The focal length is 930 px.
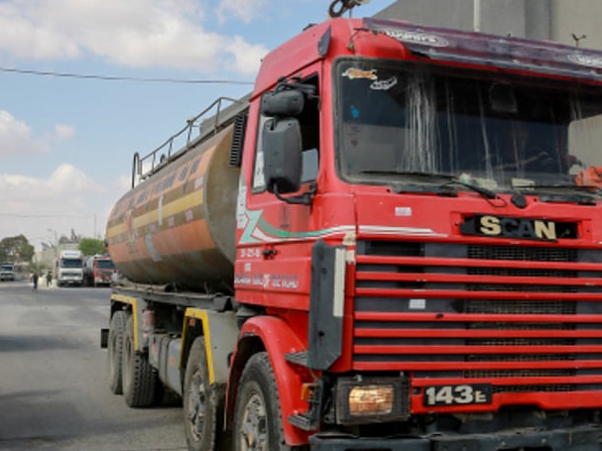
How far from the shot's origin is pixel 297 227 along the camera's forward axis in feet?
18.2

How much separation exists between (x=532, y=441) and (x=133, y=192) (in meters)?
8.10

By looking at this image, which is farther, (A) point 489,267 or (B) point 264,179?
(B) point 264,179

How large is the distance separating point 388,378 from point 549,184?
1581 mm

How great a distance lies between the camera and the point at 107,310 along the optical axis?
107 feet

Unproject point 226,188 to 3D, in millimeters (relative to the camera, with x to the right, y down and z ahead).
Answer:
(-604, -301, 7677)

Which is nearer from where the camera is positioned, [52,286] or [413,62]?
[413,62]

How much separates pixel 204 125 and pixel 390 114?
4.73 metres

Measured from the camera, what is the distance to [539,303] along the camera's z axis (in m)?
5.17

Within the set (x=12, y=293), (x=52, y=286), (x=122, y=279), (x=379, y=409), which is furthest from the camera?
(x=52, y=286)

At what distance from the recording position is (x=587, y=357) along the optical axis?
527 cm

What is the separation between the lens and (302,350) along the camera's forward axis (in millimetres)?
5399

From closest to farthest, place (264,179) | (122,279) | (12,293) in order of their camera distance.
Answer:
(264,179) < (122,279) < (12,293)

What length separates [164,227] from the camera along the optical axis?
9.48 meters

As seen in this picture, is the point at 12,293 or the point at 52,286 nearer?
the point at 12,293

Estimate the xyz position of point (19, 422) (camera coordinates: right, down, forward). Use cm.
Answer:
(-299, 211, 1018)

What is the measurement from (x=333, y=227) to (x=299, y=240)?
0.53 m

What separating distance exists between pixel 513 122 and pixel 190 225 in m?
3.60

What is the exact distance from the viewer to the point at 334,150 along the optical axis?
5.23m

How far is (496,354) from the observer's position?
5069mm

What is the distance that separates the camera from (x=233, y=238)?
745cm

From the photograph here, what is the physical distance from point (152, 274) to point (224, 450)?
390 cm

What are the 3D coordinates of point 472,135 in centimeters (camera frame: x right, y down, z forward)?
(102, -54, 547)
